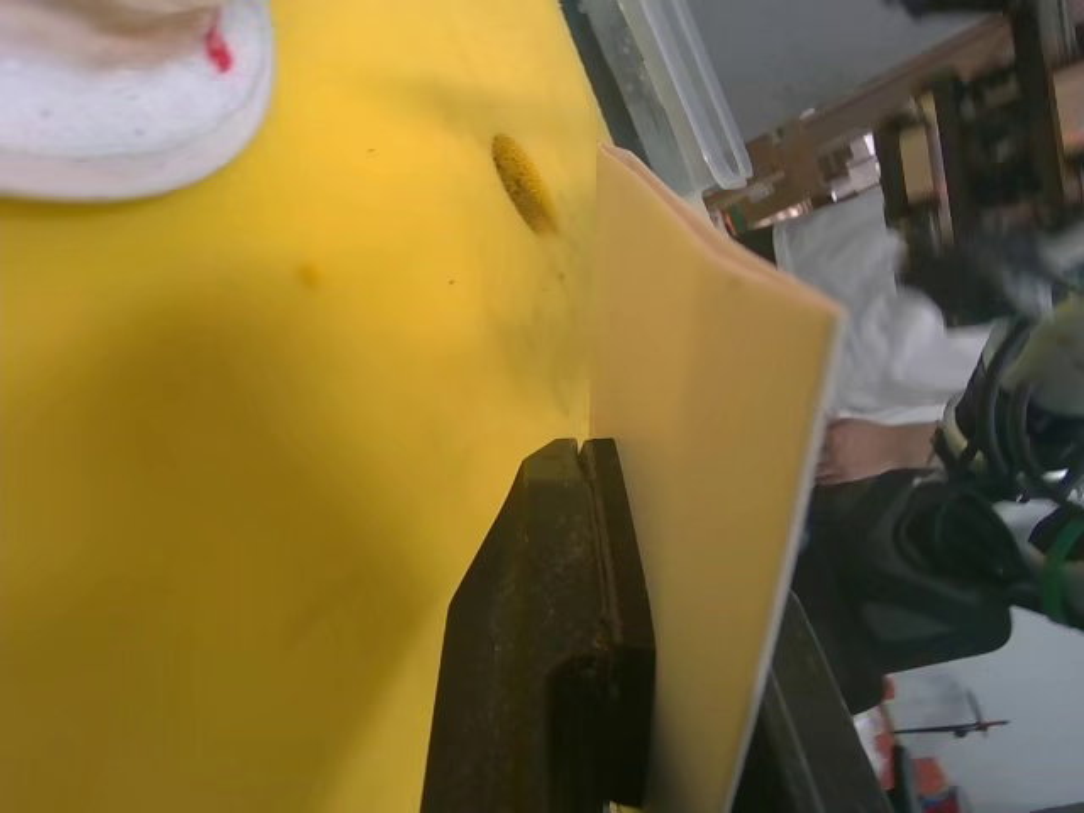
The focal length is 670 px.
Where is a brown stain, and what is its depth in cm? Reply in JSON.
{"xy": [520, 178], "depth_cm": 24.8}
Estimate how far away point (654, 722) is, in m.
0.06
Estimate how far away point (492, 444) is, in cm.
18.0
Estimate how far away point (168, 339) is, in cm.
11.2
